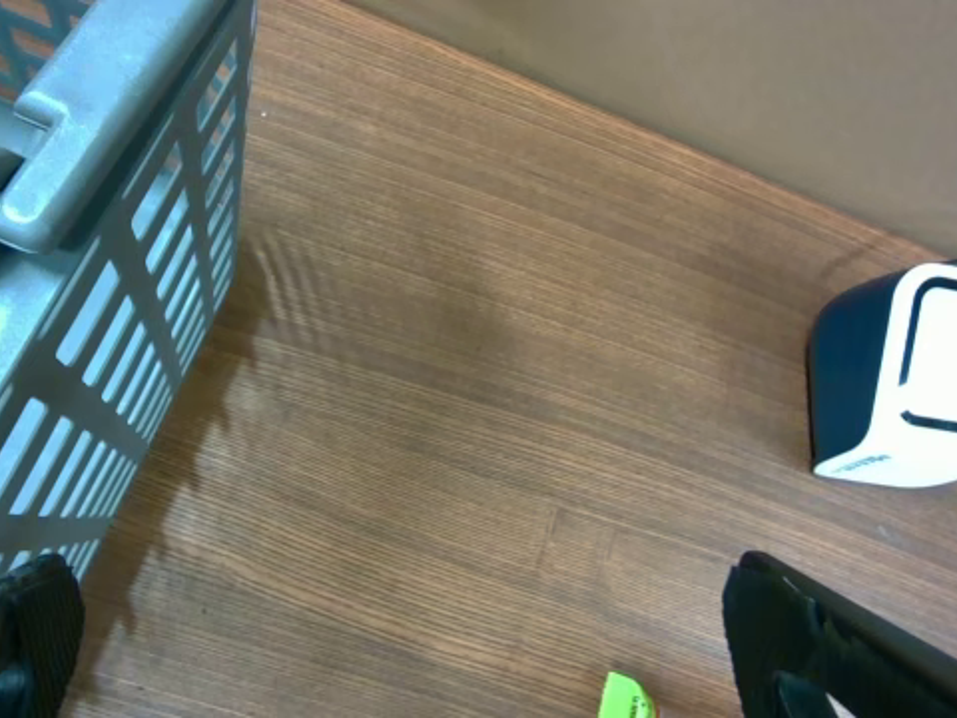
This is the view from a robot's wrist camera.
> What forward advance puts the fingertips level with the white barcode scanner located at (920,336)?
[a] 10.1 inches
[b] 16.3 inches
a
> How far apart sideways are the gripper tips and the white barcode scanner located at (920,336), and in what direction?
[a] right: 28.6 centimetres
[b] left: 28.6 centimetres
a
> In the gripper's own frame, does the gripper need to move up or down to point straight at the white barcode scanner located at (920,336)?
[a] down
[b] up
a
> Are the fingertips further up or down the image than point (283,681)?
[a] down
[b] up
b
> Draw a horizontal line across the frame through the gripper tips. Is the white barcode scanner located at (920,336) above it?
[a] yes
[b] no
a
